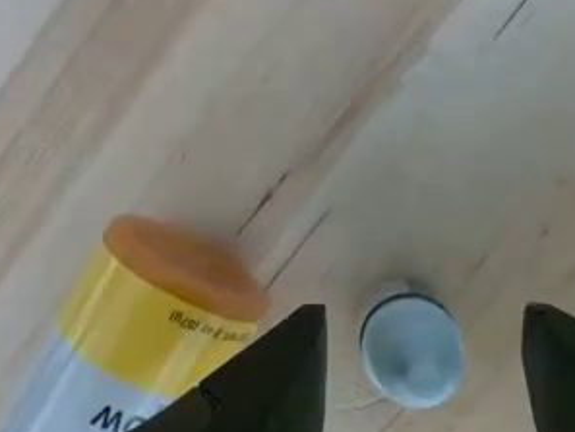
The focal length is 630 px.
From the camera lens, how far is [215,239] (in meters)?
0.144

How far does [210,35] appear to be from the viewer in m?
0.143

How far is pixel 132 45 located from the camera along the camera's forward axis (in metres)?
0.146

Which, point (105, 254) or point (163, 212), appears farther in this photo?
point (163, 212)

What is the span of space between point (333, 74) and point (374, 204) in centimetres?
3.0

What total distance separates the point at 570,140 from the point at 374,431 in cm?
7.8

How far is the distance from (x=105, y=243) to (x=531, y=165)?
8.8 centimetres

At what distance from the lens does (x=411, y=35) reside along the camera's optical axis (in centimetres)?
13.7

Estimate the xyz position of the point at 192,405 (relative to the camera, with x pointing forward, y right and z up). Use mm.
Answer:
(71, -10, -21)

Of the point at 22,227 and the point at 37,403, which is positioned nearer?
the point at 37,403

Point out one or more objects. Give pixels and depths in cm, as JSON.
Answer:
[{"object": "yellow bottle", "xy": [130, 351], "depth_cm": 11.2}]

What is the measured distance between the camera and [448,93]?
0.446ft

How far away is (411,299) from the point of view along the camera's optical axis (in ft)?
0.407

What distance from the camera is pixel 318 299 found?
0.141 metres

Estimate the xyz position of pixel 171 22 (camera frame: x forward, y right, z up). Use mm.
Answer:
(144, -25, 42)

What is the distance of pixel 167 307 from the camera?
0.112 meters

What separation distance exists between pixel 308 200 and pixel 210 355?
0.042 m
